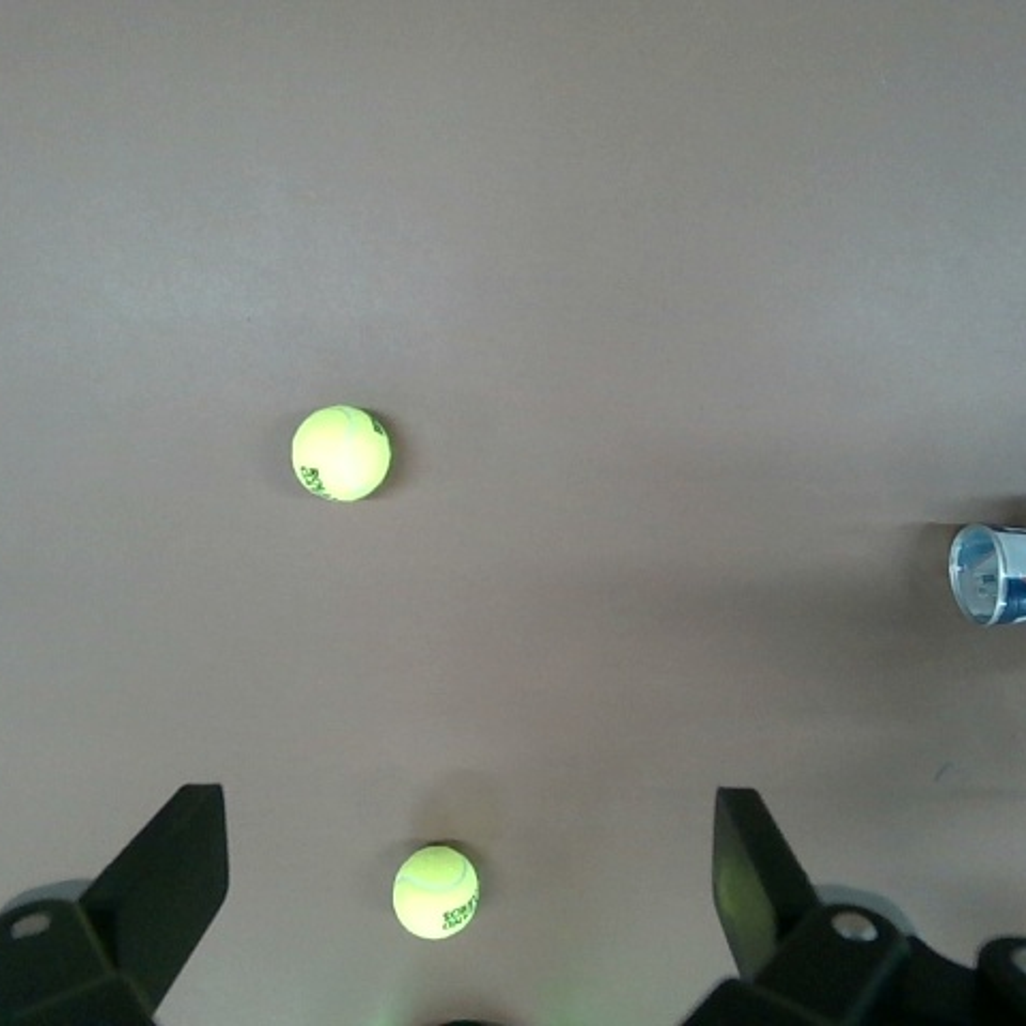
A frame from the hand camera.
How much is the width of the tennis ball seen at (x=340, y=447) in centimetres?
6.6 cm.
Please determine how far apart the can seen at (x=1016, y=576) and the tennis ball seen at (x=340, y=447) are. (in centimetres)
45.6 cm.
